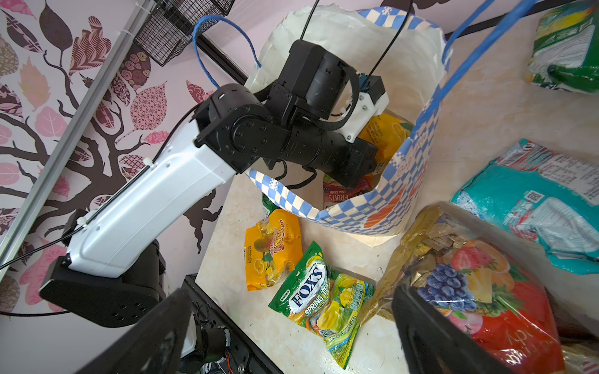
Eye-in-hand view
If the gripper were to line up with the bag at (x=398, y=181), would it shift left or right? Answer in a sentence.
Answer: For alignment with the bag at (x=398, y=181), the direction of travel is right.
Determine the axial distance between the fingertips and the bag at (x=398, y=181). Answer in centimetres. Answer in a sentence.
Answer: The gripper's remaining advance to be level with the bag at (x=398, y=181) is 12.6cm.
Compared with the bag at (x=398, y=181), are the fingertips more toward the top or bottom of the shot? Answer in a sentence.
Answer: The fingertips are closer to the bottom edge than the bag at (x=398, y=181).
